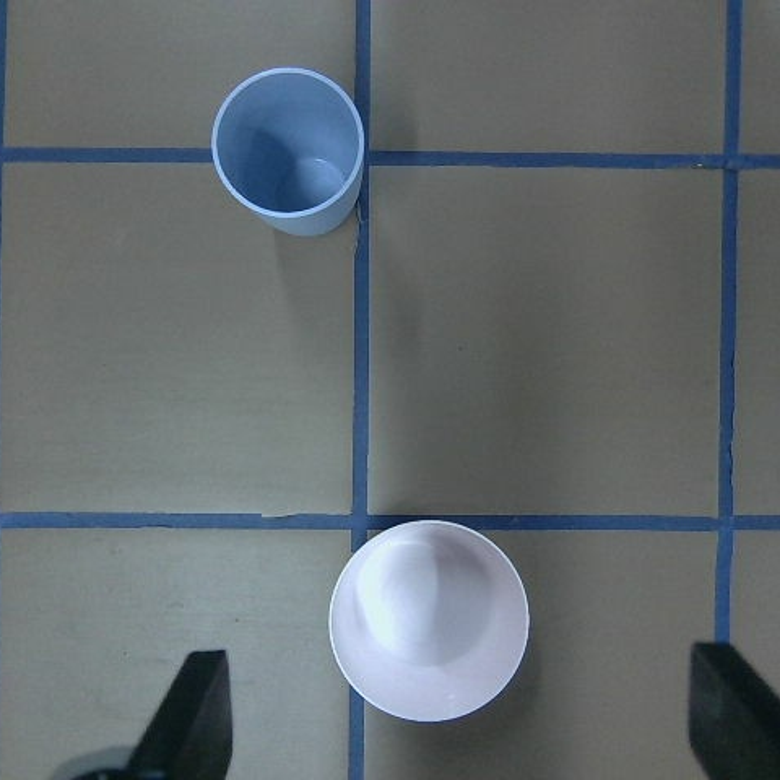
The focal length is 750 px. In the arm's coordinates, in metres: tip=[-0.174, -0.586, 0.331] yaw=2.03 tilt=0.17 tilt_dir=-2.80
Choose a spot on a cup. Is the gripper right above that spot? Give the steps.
Cup: pixel (429, 605)
Going straight down, the gripper lands at: (410, 507)
Offset right in the picture ≈ 0.011 m
Offset up in the picture ≈ -0.063 m
Picture right, in the arm's axes = (cos(yaw), sin(yaw)) = (cos(2.03), sin(2.03)) = (-0.443, 0.896)
Picture up, in the arm's axes = (-sin(yaw), cos(yaw)) = (-0.896, -0.443)
Move = offset right × picture right + offset up × picture up = 0.011 × (-0.443, 0.896) + (-0.063) × (-0.896, -0.443) = (0.052, 0.038) m
Target = tip + move = (-0.174, -0.586) + (0.052, 0.038) = (-0.122, -0.548) m
Length of the move = √(0.052² + 0.038²) = 0.064 m
Lined up (within 0.02 m)? 0.064 ≥ 0.02, so no
